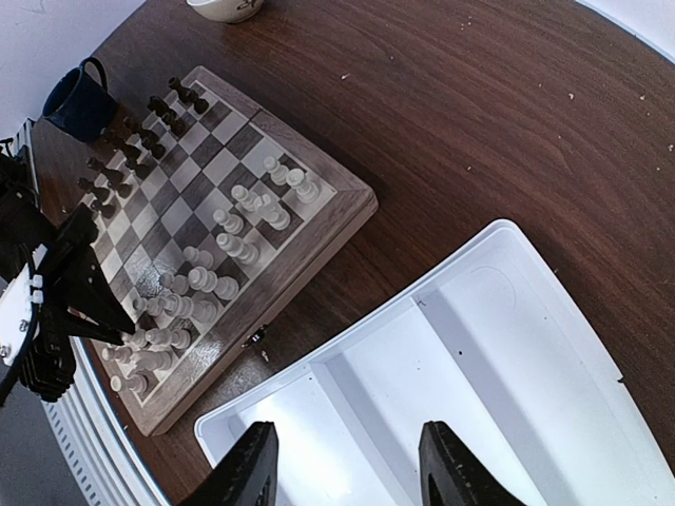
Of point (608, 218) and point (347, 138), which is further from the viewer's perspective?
point (347, 138)

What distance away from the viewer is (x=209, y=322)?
10.36 inches

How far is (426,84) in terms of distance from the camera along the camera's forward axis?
30.7cm

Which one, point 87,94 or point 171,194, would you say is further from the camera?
point 87,94

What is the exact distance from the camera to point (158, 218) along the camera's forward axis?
0.308 metres

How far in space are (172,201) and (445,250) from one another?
24.6 centimetres

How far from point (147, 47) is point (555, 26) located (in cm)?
59.1

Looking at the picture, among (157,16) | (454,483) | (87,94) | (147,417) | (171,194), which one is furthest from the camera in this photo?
(157,16)

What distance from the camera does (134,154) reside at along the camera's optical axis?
34.2cm

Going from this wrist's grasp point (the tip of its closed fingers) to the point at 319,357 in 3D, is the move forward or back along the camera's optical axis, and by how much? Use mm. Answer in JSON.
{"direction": "forward", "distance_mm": 140}

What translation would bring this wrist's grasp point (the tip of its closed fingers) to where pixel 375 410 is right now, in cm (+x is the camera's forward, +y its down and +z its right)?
(14.4, 5.9, 2.2)

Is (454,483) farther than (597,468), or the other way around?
(597,468)

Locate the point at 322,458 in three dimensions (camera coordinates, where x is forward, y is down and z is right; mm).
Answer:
(236, 154, -15)

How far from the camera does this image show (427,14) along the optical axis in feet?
1.103

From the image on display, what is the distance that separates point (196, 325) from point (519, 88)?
353 mm

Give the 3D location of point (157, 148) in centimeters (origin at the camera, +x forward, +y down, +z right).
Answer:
(33.0, -10.7, -19.3)

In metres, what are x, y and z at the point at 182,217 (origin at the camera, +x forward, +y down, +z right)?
(0.301, -0.030, -0.144)

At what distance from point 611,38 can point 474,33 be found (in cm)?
16.8

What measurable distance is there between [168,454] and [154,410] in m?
0.054

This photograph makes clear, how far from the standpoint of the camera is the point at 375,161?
29.6 cm

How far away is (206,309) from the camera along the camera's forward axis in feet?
0.849

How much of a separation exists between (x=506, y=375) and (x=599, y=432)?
0.296 feet

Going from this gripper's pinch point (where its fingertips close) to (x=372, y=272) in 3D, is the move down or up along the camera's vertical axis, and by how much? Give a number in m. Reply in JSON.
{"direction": "up", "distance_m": 0.038}

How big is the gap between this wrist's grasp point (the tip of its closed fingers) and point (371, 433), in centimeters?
16.1

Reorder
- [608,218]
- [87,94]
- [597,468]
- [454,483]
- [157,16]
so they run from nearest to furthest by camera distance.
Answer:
[454,483] < [597,468] < [608,218] < [87,94] < [157,16]

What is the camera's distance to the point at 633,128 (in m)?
0.244

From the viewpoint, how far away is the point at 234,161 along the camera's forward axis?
0.993ft
